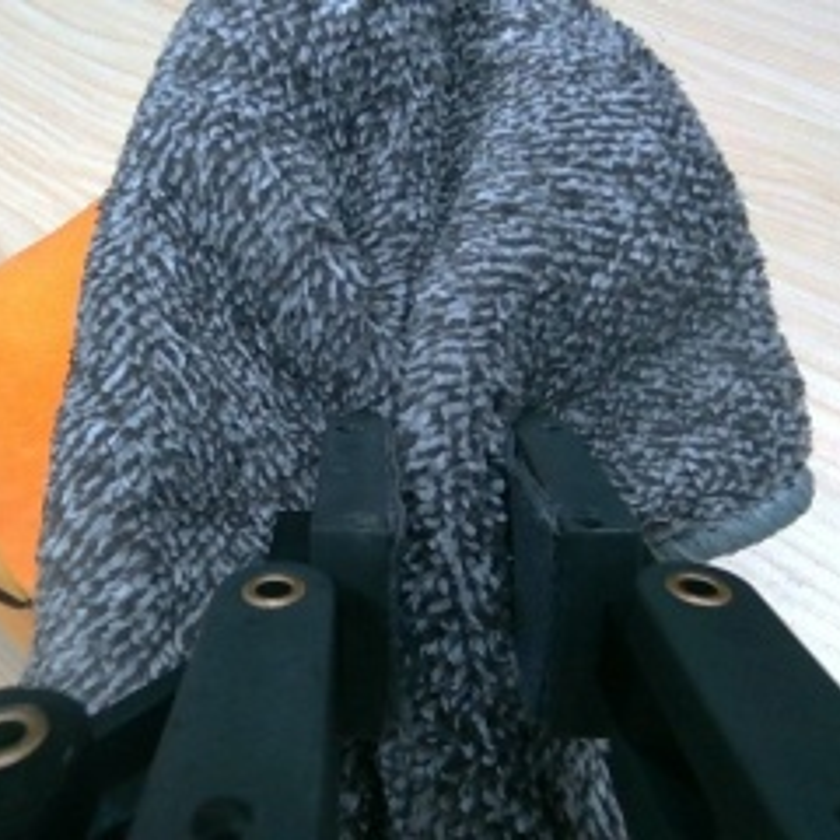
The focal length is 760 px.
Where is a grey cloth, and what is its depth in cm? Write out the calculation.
Location: (425, 264)
Edge pixels: (72, 368), (805, 459)
Size in pixels = √((805 − 72)² + (459 − 368)²) = 739 px
True size ≈ 9.5 cm
Depth = focal length × true size / size in pixels = 760 × 9.5 / 739 = 9.8 cm
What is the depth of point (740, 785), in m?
0.048
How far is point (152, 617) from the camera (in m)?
0.090
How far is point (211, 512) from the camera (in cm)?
9.4
